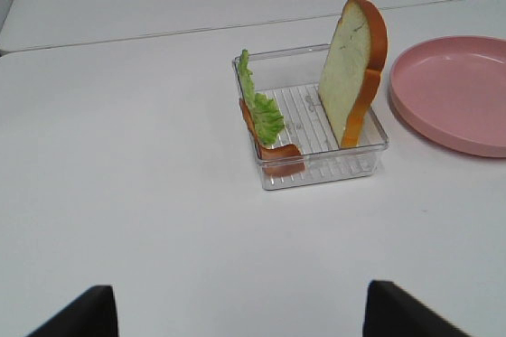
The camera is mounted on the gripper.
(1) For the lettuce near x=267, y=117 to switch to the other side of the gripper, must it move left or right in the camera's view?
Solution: Left.
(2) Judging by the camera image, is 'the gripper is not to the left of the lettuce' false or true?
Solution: False.
